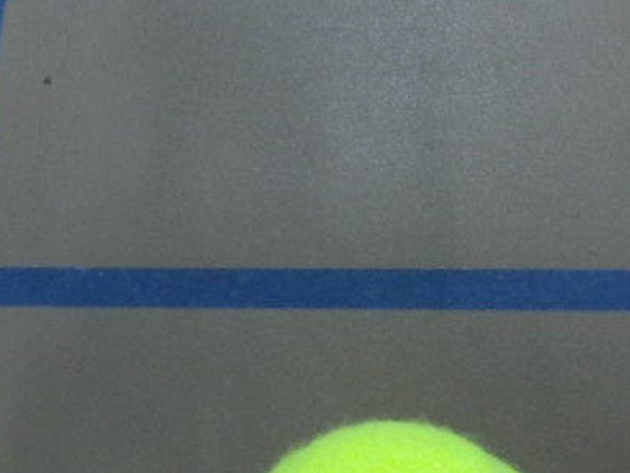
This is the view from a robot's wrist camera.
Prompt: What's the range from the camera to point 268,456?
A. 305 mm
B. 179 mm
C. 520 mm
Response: B

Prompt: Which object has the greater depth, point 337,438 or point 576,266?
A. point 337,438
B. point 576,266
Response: B

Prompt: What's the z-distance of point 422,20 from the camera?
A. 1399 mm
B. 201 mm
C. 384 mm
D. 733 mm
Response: B

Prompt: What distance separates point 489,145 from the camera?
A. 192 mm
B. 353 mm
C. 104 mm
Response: A

